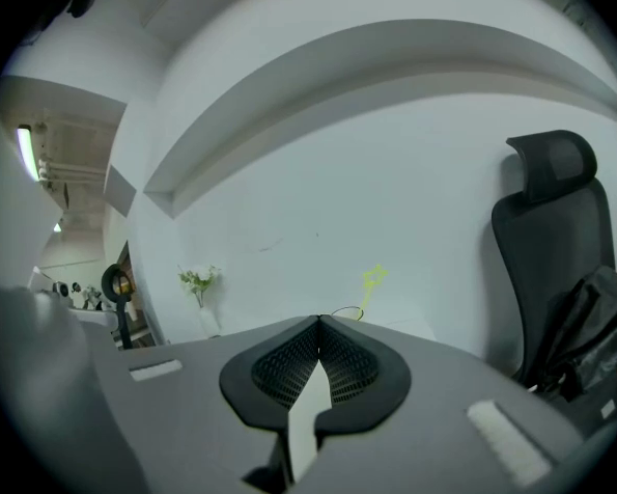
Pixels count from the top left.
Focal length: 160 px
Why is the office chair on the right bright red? It isn't red; it's black.
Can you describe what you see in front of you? A black gripper points over a grey surface toward a white wall, with a vase of flowers, a yellow star-shaped item on a stick, and a black office chair holding a dark bag on the right.
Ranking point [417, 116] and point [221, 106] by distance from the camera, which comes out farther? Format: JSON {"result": "point [221, 106]"}
